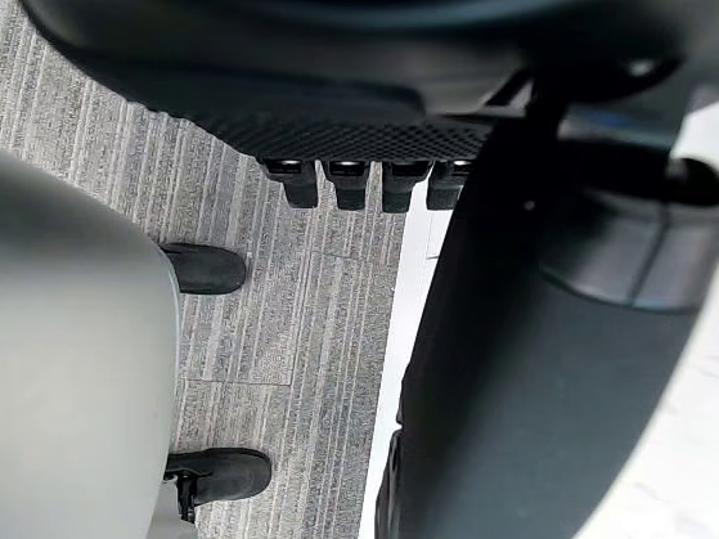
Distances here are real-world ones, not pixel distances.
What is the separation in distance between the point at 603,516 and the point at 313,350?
414 mm

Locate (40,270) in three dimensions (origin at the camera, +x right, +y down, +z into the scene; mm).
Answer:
(-92, 0, 113)

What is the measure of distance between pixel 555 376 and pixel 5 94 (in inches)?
26.63

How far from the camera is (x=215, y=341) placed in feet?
1.81

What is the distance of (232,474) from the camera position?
20.73 inches

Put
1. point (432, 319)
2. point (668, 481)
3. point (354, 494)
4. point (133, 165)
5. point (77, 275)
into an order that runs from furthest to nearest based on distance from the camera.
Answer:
point (354, 494), point (133, 165), point (668, 481), point (77, 275), point (432, 319)

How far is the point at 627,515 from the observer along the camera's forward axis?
245 millimetres

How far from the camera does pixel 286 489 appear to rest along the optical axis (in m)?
0.58

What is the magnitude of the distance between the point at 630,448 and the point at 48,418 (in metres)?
0.14

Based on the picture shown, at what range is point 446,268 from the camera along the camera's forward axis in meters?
0.06

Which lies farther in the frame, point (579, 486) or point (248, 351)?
point (248, 351)

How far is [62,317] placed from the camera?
118 mm

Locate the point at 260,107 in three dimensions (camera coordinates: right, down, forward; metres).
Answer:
(-0.016, -0.027, 0.063)

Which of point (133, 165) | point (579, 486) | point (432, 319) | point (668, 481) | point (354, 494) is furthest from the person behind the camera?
point (354, 494)

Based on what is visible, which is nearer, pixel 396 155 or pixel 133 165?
pixel 396 155

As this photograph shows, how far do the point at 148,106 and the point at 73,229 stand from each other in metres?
0.09

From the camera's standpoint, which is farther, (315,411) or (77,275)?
(315,411)

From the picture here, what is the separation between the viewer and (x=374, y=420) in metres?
0.62

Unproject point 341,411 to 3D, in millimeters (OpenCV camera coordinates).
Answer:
(-27, 224, 606)

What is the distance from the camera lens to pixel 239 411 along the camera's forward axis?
0.56 meters

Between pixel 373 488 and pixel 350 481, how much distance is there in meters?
0.04

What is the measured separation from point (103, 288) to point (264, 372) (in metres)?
0.46

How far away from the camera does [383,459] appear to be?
581mm
